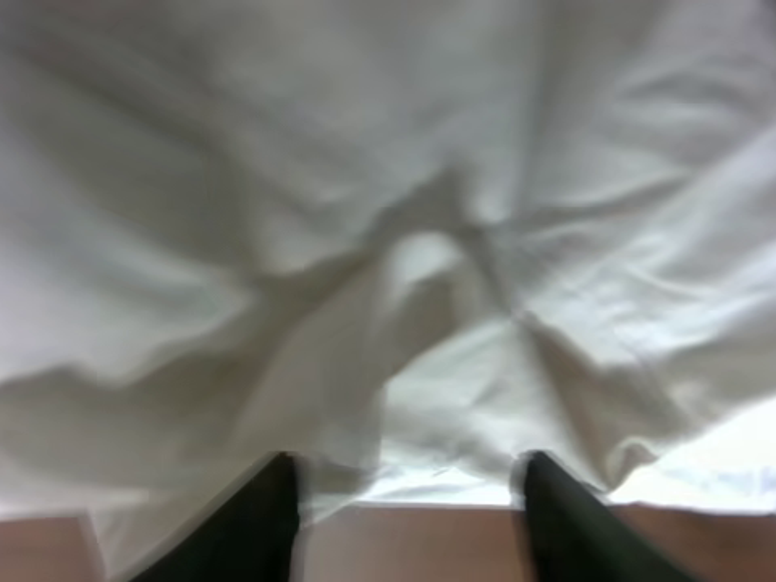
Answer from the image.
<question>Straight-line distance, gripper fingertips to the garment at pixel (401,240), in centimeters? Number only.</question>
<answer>4.8</answer>
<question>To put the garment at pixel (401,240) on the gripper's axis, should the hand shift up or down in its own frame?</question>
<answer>up</answer>
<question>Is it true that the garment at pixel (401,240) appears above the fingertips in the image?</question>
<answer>yes</answer>
